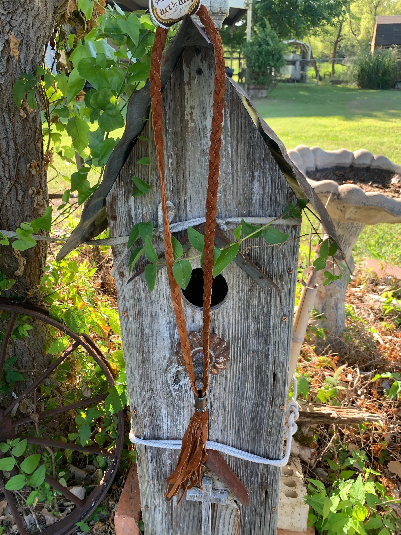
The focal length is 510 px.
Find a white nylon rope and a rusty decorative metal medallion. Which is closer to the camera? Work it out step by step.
White nylon rope: at (191, 223), depth ≈ 49.5 cm
Rusty decorative metal medallion: at (198, 353), depth ≈ 55.9 cm
Comparison: 49.5 < 55.9
Closer: white nylon rope
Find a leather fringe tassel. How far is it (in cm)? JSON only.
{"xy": [190, 457], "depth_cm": 54.8}
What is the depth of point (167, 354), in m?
0.571
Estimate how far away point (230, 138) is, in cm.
46.8
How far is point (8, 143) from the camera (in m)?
0.629
